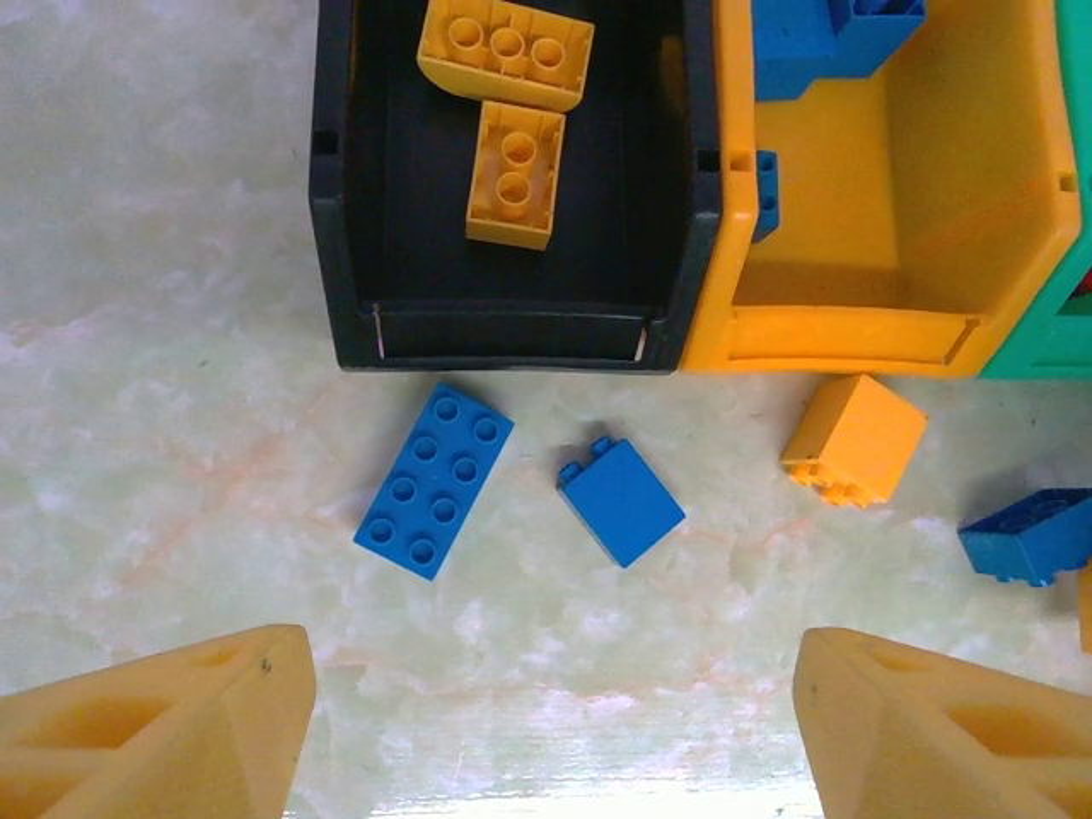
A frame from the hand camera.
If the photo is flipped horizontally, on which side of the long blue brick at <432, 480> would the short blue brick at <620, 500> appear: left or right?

left

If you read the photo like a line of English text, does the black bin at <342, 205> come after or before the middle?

before

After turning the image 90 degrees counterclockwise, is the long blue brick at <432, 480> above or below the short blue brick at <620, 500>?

below

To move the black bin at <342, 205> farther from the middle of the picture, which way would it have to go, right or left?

left

